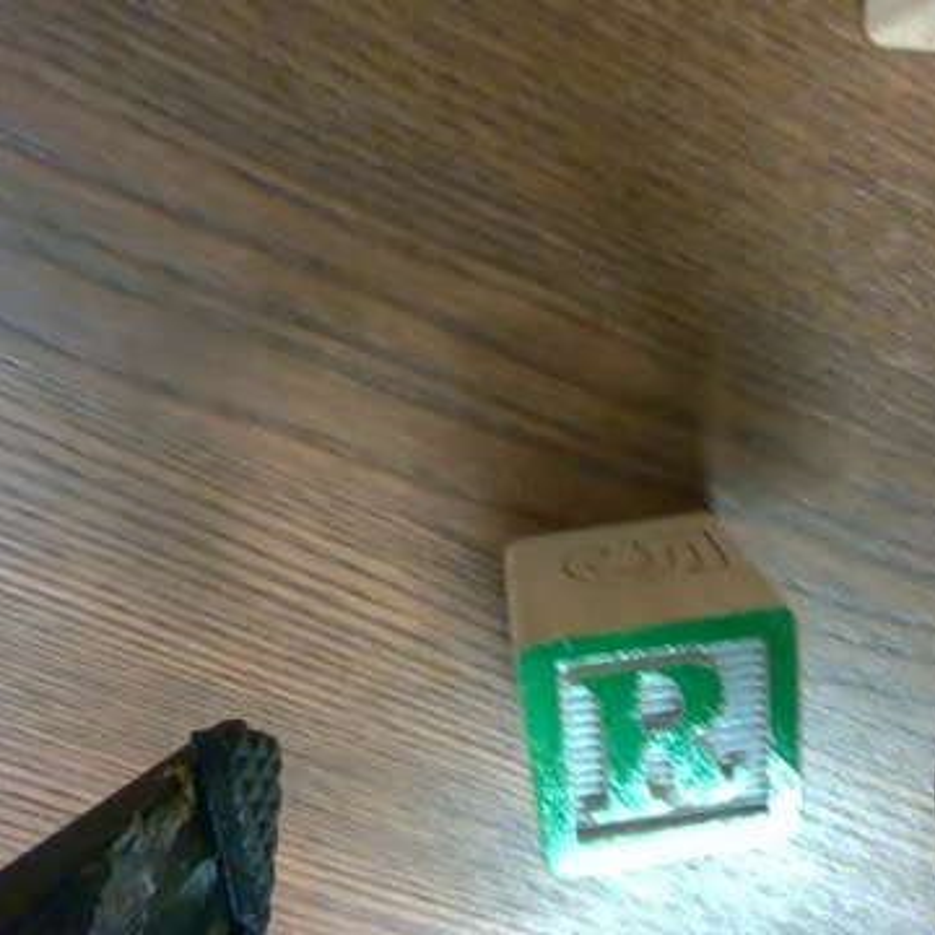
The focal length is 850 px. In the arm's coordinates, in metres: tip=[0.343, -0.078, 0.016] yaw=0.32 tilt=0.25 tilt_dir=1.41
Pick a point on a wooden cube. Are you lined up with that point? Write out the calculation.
Wooden cube: pixel (650, 622)
Going straight down, the gripper lands at: (570, 768)
Gap right in the image ≈ 0.007 m
Gap up in the image ≈ 0.019 m
Image right, in the arm's axes = (cos(yaw), sin(yaw)) = (cos(0.32), sin(0.32)) = (0.949, 0.315)
Image up, in the arm's axes = (-sin(yaw), cos(yaw)) = (-0.315, 0.949)
Move = gap right × image right + gap up × image up = 0.007 × (0.949, 0.315) + 0.019 × (-0.315, 0.949) = (0.001, 0.020) m
New position = tip + move = (0.343, -0.078) + (0.001, 0.020) = (0.344, -0.058) m
Length of the move = √(0.001² + 0.020²) = 0.02002 m
Lined up (within 0.02 m)? 0.02002 ≥ 0.02, so no
